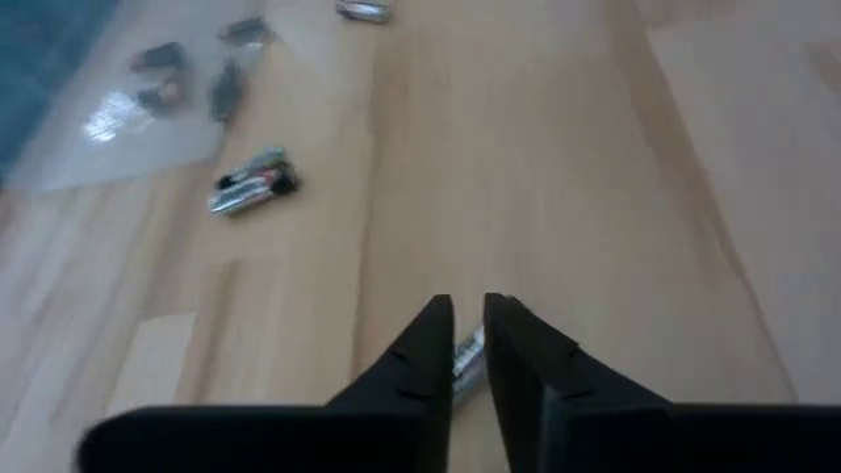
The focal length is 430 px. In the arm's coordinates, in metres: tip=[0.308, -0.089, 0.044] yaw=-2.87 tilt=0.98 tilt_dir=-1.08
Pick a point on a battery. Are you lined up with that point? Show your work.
Battery: pixel (465, 358)
Where the gripper would land if it went straight down: (496, 369)
Error right in the picture: about -0.009 m
Error up in the picture: about 0.001 m
Picture right, in the arm's axes = (cos(yaw), sin(yaw)) = (cos(-2.87), sin(-2.87)) = (-0.963, -0.268)
Picture up, in the arm's axes = (-sin(yaw), cos(yaw)) = (0.268, -0.963)
Move = error right * picture right + error up * picture up = -0.009 * (-0.963, -0.268) + 0.001 * (0.268, -0.963) = (0.009, 0.001) m
Target = tip + move = (0.308, -0.089) + (0.009, 0.001) = (0.317, -0.088) m
Distance to move = sqrt(0.009^2 + 0.001^2) = 0.009 m
Lined up (within 0.02 m)? 0.009 < 0.02, so yes
